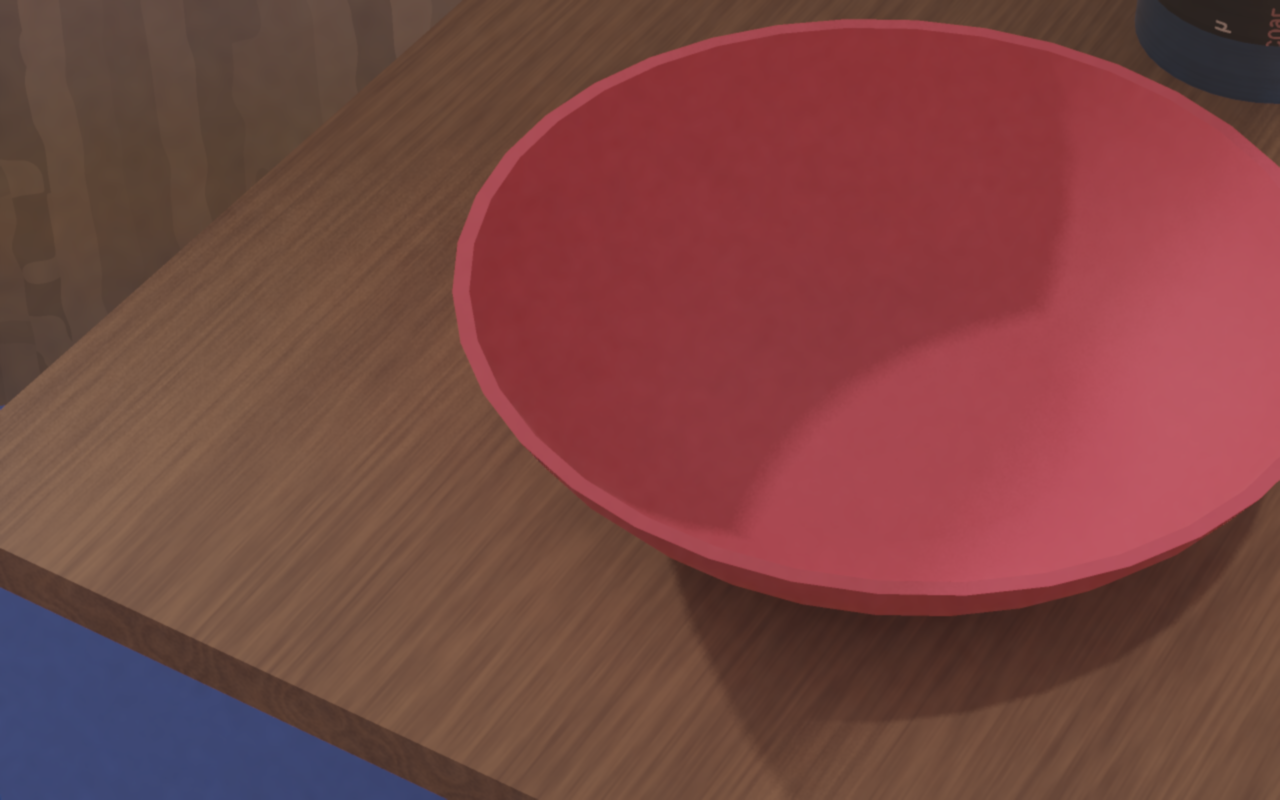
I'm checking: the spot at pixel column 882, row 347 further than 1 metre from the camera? no
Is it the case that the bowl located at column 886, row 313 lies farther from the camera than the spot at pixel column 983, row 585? yes
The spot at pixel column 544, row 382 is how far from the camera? around 0.523 metres
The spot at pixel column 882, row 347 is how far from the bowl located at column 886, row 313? around 0.010 metres
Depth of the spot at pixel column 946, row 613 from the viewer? around 0.473 metres
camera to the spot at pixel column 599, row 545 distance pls around 0.520 metres
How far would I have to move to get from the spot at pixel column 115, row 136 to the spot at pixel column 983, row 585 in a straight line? around 0.698 metres
